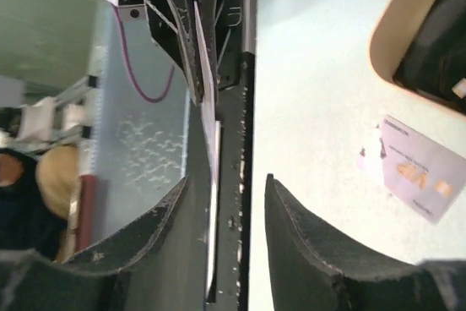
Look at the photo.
5 inches: is the grey card at x=425, y=173 wider than that?
No.

How long is the grey card at x=425, y=173 in actual size? (Unit: inches) Tell me briefly.
Roughly 3.3 inches.

Please tell me the depth of the grey card at x=425, y=173 as seen from the camera. (Unit: inches) Answer in a sentence.
The camera is 11.4 inches from the grey card at x=425, y=173.

